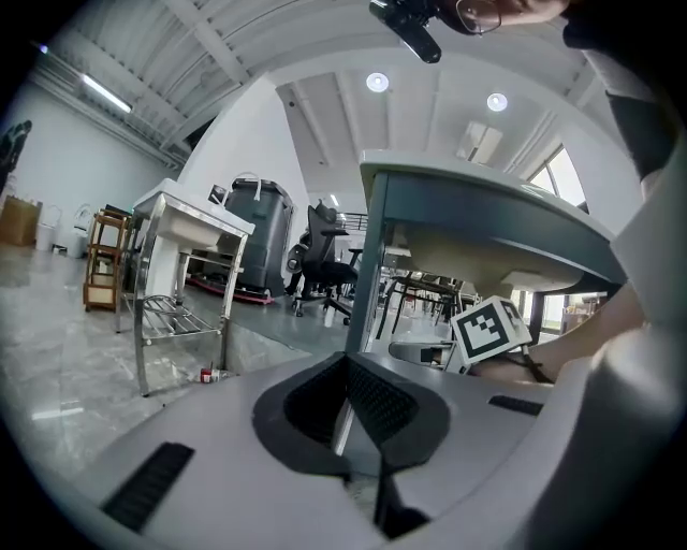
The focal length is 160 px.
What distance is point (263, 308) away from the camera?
43.94 inches

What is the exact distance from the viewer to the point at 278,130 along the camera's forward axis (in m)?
2.419

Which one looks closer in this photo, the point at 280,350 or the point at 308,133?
the point at 280,350

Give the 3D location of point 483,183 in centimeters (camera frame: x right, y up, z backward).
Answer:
(20.0, 13.0, -17.0)

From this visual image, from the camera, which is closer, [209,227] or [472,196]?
[472,196]

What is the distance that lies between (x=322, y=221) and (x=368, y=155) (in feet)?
4.947

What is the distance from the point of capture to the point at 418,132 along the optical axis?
4313mm

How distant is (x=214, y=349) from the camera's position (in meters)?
0.684

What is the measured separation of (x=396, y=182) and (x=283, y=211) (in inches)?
54.55

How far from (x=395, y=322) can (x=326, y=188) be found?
27.957 feet

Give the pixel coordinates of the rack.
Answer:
(172,310)

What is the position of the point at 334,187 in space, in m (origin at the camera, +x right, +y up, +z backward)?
(-0.415, 4.506, -7.818)

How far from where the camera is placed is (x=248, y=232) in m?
0.741

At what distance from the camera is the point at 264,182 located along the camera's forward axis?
3.864 ft

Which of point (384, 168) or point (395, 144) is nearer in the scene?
point (384, 168)

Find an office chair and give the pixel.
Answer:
[320, 269]

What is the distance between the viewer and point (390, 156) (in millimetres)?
198

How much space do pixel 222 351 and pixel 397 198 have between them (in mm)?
976

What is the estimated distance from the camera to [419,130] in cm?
421.3
